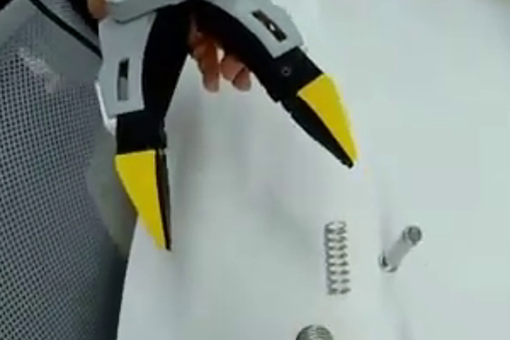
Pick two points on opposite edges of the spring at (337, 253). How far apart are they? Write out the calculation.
Actual size ≈ 5.3 cm
Edge pixels: (337, 221), (337, 293)
Size in the image = 293 - 221 = 72 px
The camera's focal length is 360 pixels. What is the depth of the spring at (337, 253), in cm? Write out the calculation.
Depth = focal length · actual size / size in the image = 360 · 5.3 / 72 = 26.5 cm
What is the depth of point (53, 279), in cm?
20.9
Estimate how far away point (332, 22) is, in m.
0.390
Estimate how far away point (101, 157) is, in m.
0.257
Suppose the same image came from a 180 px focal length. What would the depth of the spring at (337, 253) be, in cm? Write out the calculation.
Depth = focal length · actual size / size in the image = 180 · 5.3 / 72 = 13.2 cm
